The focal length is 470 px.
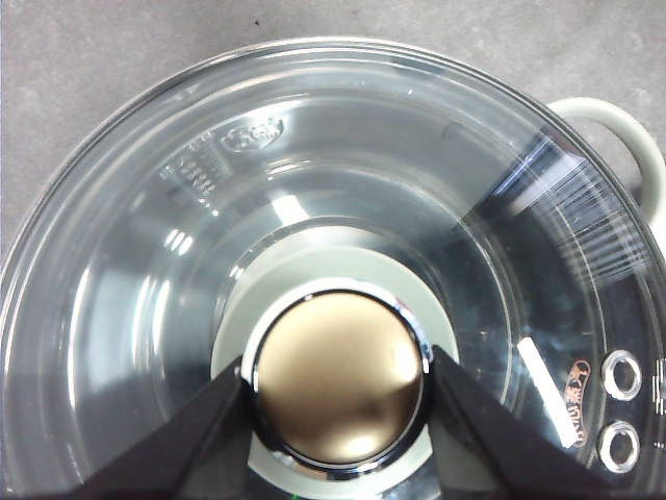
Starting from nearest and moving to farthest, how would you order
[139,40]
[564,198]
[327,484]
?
[327,484], [564,198], [139,40]

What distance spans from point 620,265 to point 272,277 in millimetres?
136

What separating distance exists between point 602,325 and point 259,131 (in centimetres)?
15.6

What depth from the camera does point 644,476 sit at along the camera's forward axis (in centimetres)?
16.6

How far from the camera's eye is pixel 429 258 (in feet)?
0.80

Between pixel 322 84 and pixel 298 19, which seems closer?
pixel 322 84

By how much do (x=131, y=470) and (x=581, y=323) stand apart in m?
0.17

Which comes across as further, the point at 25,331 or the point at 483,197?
the point at 483,197

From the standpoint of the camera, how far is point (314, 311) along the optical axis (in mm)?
112

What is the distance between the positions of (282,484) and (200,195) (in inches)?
5.14

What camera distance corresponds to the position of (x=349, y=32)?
33.3cm

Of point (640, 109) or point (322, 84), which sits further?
point (640, 109)

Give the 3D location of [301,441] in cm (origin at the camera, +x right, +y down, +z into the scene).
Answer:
(-1.0, 4.3, 10.7)

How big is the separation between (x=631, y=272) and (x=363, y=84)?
0.12 meters

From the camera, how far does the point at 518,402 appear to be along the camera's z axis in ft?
0.64

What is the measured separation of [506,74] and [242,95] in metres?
0.22

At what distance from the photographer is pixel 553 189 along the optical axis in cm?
19.0

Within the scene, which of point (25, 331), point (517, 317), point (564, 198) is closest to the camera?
point (25, 331)

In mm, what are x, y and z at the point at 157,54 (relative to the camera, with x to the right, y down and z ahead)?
(-130, -134, 327)

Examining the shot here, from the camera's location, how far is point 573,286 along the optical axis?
0.624ft

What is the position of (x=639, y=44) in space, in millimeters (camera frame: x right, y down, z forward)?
(210, -147, 340)

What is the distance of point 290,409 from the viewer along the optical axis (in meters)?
0.11

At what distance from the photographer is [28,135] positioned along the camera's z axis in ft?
1.04
